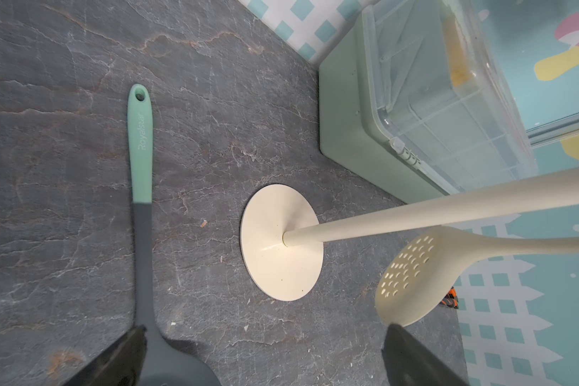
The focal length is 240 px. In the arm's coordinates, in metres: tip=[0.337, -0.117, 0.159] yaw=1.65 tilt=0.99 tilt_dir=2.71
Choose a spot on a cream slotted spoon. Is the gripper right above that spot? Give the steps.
Cream slotted spoon: pixel (418, 278)
Where the gripper would land: (162, 318)
Gap right in the image ~ 0.146 m
Gap up in the image ~ 0.029 m
Image right, in the arm's axes = (cos(yaw), sin(yaw)) = (cos(1.65), sin(1.65)) = (-0.079, 0.997)
Image up, in the arm's axes = (-sin(yaw), cos(yaw)) = (-0.997, -0.079)
Move = gap right * image right + gap up * image up = 0.146 * (-0.079, 0.997) + 0.029 * (-0.997, -0.079) = (-0.040, 0.143) m
Target = tip + move = (0.337, -0.117) + (-0.040, 0.143) = (0.297, 0.026) m
Length of the move = sqrt((-0.040)**2 + 0.143**2) = 0.148 m
Lined up (within 0.02 m)? 0.148 >= 0.02, so no
